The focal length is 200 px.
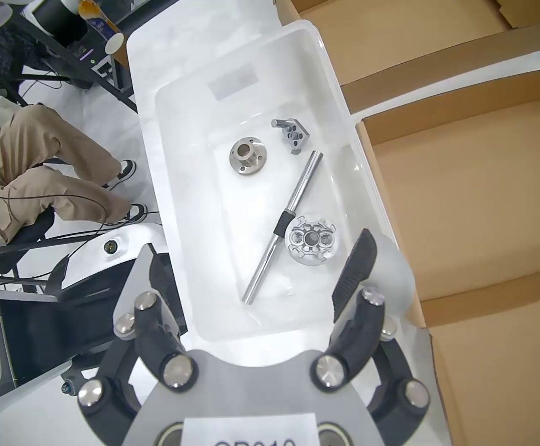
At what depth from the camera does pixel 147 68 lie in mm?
380

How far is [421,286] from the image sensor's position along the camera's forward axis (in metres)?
0.230

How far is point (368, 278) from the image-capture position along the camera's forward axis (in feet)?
0.268

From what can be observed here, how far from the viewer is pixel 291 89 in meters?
0.290

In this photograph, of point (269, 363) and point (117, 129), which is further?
point (117, 129)

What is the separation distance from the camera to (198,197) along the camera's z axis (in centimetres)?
31.6

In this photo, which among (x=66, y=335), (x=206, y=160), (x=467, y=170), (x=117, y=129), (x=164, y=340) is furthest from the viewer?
(x=117, y=129)

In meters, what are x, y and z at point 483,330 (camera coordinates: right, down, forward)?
(0.188, 0.094, 0.158)

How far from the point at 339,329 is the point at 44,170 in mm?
1137

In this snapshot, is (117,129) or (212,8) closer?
(212,8)

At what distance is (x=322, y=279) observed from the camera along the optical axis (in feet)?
0.857

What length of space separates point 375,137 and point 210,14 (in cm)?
40.3

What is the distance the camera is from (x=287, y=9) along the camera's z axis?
242 mm

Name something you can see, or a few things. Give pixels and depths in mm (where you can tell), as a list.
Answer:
- long steel shaft (281, 227)
- small bracket (294, 135): 278 mm
- flanged hub (244, 156): 295 mm
- toothed hub (312, 239): 225 mm

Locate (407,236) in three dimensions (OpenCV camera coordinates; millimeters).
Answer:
(172, 20, 240)

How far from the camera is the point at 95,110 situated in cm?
133.4

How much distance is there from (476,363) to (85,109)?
2.118 meters

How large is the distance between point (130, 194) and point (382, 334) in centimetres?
138.4
